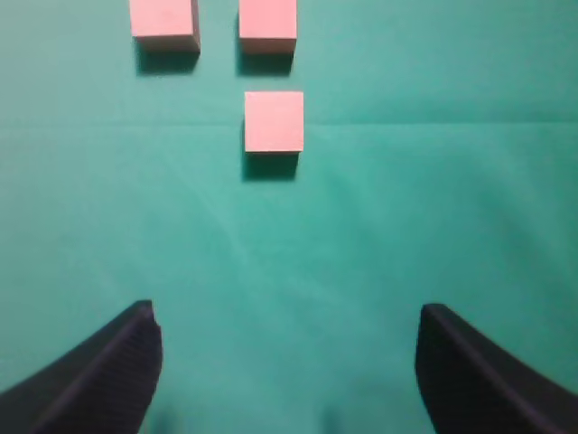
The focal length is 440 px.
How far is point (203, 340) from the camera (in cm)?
26.0
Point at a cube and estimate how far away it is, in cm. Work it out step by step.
Position in the image: (274, 113)
Opposite edges: (274, 92), (274, 152)
Size in pixels = 152 - 92 = 60 px
Real size ≈ 3.1 cm
Depth = focal length * real size / size in pixels = 440 * 3.1 / 60 = 22.7 cm
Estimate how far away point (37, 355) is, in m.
0.255
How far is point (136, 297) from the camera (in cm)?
25.8
